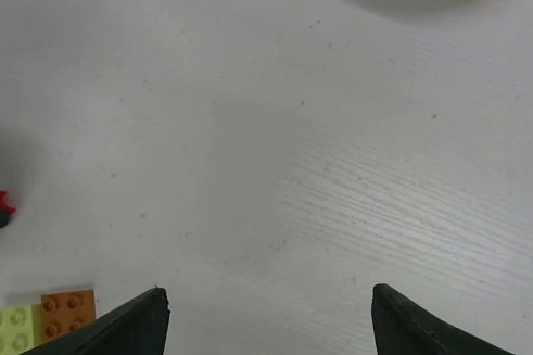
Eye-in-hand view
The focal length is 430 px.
left or right of the jaws: the lime brick seen at (13, 328)
left

How far forward until the jaws are level with the lime brick seen at (13, 328) (metres)? No need to be exact. Leave out the unit.
0.05

